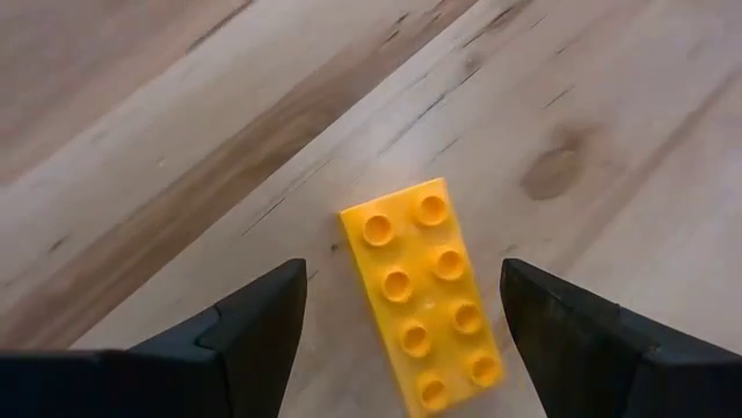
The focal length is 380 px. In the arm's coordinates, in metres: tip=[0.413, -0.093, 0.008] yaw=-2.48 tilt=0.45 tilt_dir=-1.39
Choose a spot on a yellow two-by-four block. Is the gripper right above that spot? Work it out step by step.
Yellow two-by-four block: pixel (423, 295)
Where the gripper would land: (408, 278)
Error right in the picture: about 0.004 m
Error up in the picture: about -0.004 m
Picture right, in the arm's axes = (cos(yaw), sin(yaw)) = (cos(-2.48), sin(-2.48)) = (-0.789, -0.614)
Picture up, in the arm's axes = (-sin(yaw), cos(yaw)) = (0.614, -0.789)
Move = error right * picture right + error up * picture up = 0.004 * (-0.789, -0.614) + (-0.004) * (0.614, -0.789) = (-0.006, 0.001) m
Goal = tip + move = (0.413, -0.093) + (-0.006, 0.001) = (0.407, -0.092) m
Length of the move = sqrt((-0.006)^2 + 0.001^2) = 0.006 m
Lined up (within 0.02 m)? 0.006 < 0.02, so yes
